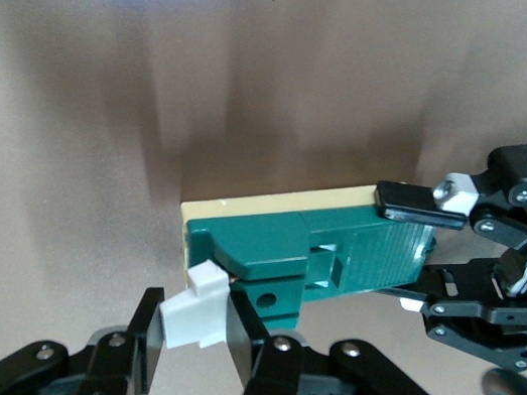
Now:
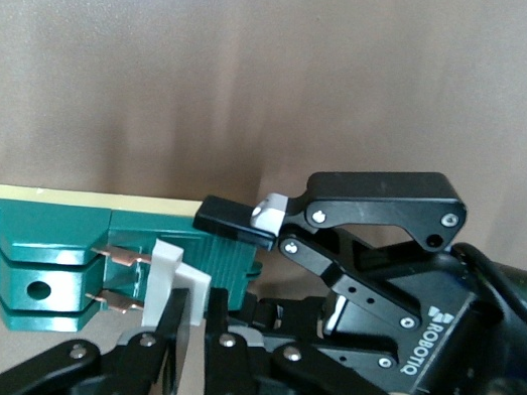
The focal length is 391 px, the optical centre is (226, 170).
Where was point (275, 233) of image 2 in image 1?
[466, 213]
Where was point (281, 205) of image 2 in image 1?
[468, 185]
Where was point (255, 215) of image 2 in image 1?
[440, 197]
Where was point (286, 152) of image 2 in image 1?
[446, 124]
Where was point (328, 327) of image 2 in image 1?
[513, 291]
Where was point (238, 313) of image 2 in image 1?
[413, 286]
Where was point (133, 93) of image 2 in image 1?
[303, 93]
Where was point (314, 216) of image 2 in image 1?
[518, 196]
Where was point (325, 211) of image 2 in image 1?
out of view
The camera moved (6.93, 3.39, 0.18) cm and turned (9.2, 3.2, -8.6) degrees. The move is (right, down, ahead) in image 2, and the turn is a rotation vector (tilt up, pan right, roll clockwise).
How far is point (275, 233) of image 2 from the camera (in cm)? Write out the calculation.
Same point in image 1: (466, 213)
Lens distortion: small
Corrected for the turn = (466, 213) rotated by (-9.2, -3.2, 8.6) degrees = (432, 310)
Shift in x = 432 - 275 = 157 px
Pixels from centre = 432 - 226 = 206 px
Depth = (focal length · move right - pixels from centre · move ahead) / shift = (391 · 6.93 - 206 · 0.18) / 157 = (2709.63 - 37.08) / 157 = 2672.55 / 157 = 17.0 cm
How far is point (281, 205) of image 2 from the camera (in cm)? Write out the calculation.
Same point in image 1: (468, 185)
Lens distortion: small
Corrected for the turn = (468, 185) rotated by (-9.2, -3.2, 8.6) degrees = (435, 282)
Shift in x = 435 - 281 = 154 px
Pixels from centre = 435 - 226 = 209 px
Depth = (focal length · move right - pixels from centre · move ahead) / shift = (391 · 6.93 - 209 · 0.18) / 154 = (2709.63 - 37.62) / 154 = 2672.01 / 154 = 17.4 cm
